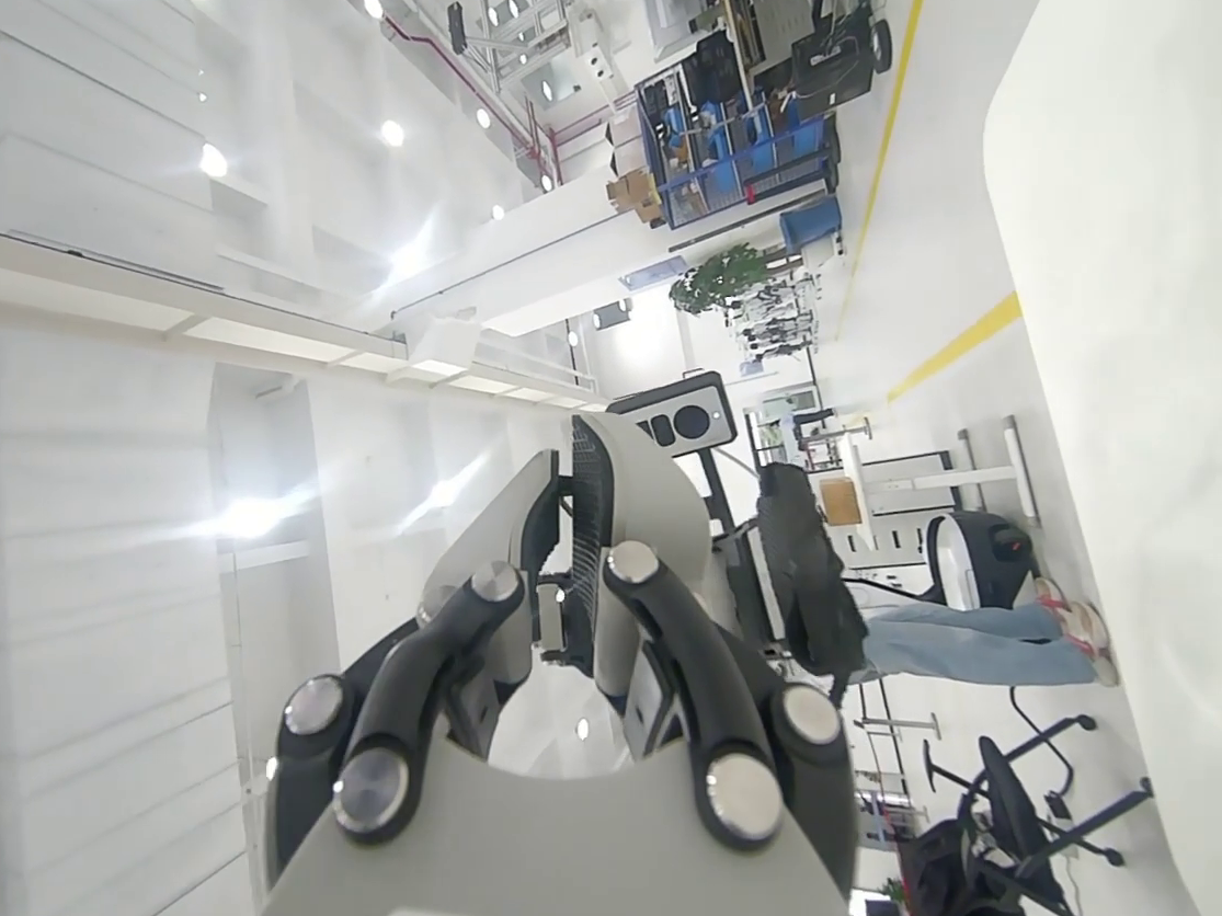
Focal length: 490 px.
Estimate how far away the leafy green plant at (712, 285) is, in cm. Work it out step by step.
Physical size: about 109.6 cm
Edges: (677, 308), (761, 255)
Size in pixels = sqrt((761 - 677)^2 + (308 - 255)^2) = 99 px
Distance = focal length * physical size / size in pixels = 490 * 109.6 / 99 = 542.5 cm
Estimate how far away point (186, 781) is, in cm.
375.3
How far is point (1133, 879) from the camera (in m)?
1.900
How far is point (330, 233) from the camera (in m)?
5.068
